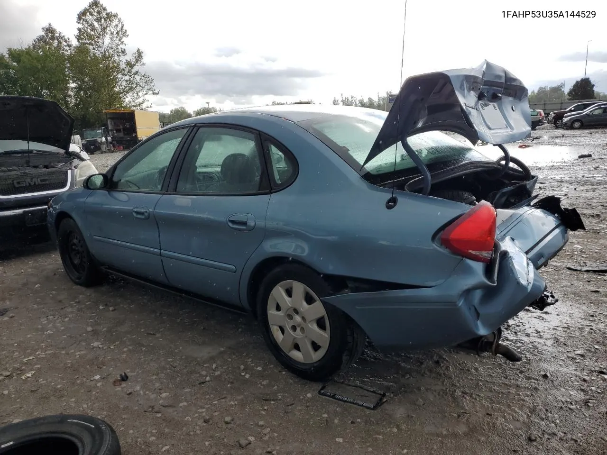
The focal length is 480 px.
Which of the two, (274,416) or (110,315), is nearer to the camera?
(274,416)

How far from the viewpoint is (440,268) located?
2227 millimetres

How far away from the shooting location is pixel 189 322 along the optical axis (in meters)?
3.74

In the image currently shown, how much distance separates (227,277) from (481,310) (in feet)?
5.10

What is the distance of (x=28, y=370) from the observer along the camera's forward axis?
123 inches

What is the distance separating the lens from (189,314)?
153 inches

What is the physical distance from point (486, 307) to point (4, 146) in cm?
656

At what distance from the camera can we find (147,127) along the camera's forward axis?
38.9 metres

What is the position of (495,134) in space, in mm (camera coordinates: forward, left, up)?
(2330, -943, 457)

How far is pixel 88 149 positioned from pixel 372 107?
3474 centimetres

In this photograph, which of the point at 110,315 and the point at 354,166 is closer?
the point at 354,166

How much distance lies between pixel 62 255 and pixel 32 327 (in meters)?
1.12

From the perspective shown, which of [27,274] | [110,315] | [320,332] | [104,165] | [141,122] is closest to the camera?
[320,332]

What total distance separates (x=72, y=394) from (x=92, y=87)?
156ft

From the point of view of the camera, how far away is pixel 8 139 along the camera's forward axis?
20.7 ft

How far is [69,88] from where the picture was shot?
1850 inches

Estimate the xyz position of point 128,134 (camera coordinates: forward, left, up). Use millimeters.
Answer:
(37719, 13872, 7397)

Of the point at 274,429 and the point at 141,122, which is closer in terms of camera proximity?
the point at 274,429

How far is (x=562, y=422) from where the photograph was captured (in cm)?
233

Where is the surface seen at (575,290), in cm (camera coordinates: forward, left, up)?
(391, -224, -52)

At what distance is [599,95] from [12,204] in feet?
241

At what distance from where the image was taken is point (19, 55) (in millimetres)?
47875

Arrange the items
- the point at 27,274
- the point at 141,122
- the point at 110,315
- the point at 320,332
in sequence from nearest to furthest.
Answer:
the point at 320,332
the point at 110,315
the point at 27,274
the point at 141,122
